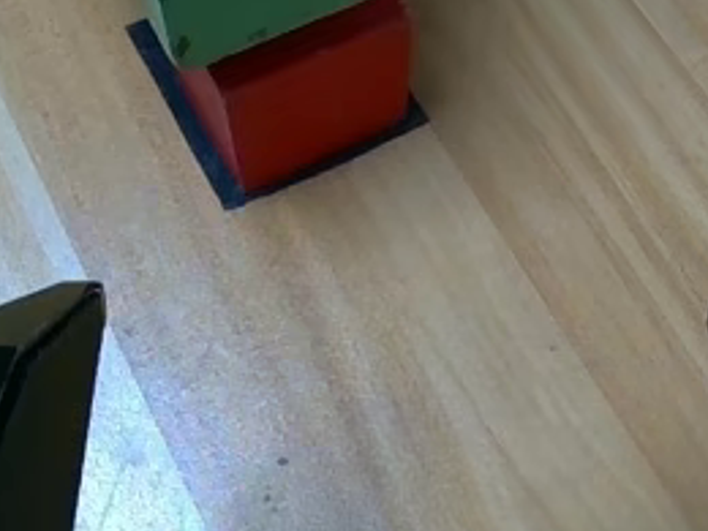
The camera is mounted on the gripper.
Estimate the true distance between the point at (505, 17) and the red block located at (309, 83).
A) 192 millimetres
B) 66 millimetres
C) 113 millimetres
B
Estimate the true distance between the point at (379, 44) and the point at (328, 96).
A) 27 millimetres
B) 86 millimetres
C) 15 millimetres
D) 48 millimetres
C
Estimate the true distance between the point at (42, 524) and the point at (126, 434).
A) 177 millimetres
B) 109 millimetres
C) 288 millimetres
B
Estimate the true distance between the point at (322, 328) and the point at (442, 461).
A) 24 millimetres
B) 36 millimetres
B
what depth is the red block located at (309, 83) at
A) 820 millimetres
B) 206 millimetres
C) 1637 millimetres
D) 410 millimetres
B
